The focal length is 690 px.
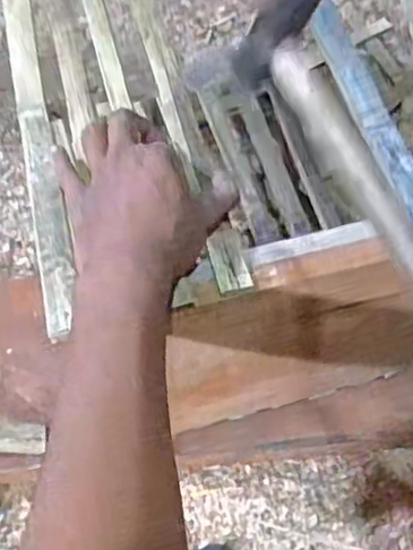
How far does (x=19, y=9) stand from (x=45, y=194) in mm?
207

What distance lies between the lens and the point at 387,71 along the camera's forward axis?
90.2 centimetres

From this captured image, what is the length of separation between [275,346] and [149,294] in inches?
6.58

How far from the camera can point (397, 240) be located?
0.295 metres

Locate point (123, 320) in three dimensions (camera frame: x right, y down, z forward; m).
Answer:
(-0.042, 0.024, 0.355)

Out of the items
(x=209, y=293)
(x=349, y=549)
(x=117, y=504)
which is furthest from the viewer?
(x=349, y=549)

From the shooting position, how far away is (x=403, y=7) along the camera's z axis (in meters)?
0.984

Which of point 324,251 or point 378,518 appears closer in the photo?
point 324,251

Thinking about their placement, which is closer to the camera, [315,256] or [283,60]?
[283,60]

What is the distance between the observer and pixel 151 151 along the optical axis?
44.3 cm

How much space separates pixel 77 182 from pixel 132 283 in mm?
130

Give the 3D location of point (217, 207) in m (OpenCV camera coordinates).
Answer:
(0.008, -0.044, 0.467)

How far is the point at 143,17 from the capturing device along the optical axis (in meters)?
0.604

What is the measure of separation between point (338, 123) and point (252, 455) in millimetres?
397

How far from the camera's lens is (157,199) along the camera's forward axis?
41.8 centimetres

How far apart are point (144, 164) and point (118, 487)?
0.703 feet

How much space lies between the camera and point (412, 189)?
47.5 centimetres

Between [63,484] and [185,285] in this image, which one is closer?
[63,484]

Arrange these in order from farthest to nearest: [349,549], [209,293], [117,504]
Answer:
[349,549]
[209,293]
[117,504]

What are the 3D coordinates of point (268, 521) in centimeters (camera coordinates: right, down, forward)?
(5.4, 21.5, 58.8)

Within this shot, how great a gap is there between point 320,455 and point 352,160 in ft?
1.271

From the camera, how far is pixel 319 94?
0.972 ft

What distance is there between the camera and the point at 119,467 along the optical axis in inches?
11.66
